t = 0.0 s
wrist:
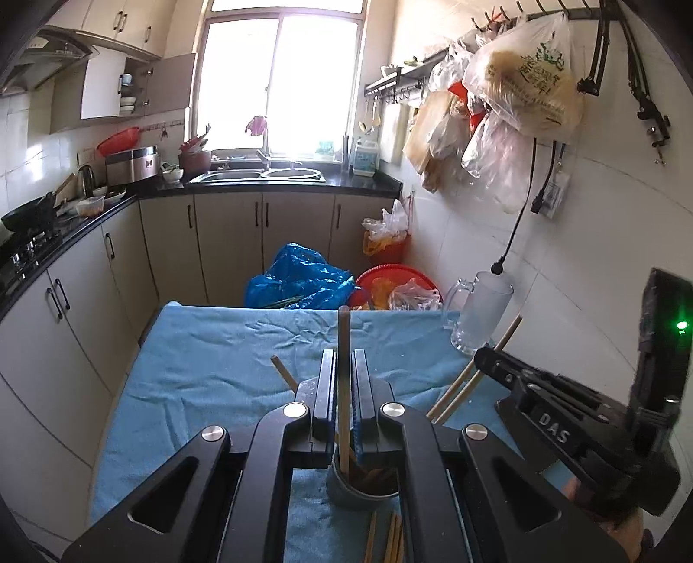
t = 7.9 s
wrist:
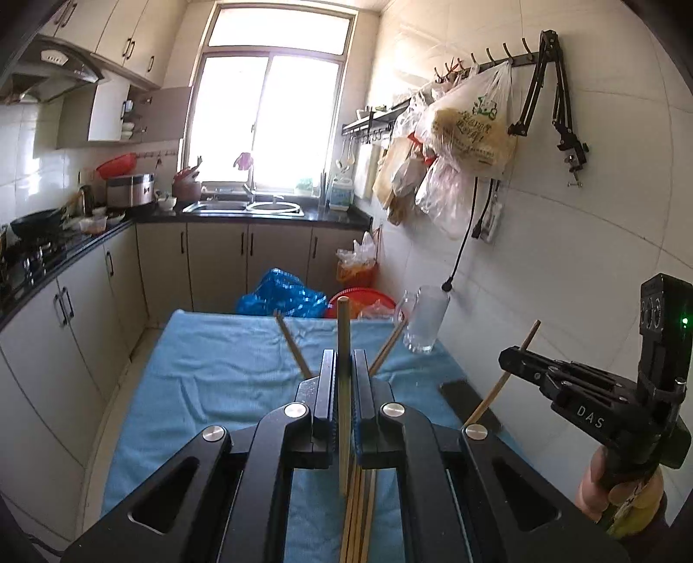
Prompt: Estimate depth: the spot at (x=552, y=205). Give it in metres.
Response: 0.456m

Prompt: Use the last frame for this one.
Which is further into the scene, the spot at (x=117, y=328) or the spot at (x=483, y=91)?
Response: the spot at (x=117, y=328)

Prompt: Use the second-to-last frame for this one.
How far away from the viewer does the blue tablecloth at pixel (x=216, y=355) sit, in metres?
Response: 0.397m

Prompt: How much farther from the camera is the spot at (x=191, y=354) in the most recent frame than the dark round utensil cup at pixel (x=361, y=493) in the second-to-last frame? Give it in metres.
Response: 0.304m

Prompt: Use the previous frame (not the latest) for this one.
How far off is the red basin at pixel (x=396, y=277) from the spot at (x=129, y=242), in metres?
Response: 1.311m

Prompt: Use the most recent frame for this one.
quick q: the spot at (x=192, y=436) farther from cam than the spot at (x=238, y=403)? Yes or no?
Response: no

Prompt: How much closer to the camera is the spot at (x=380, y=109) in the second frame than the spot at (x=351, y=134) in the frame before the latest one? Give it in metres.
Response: 0.503m

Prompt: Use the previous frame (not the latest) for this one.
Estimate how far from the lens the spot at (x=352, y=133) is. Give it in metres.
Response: 1.570m

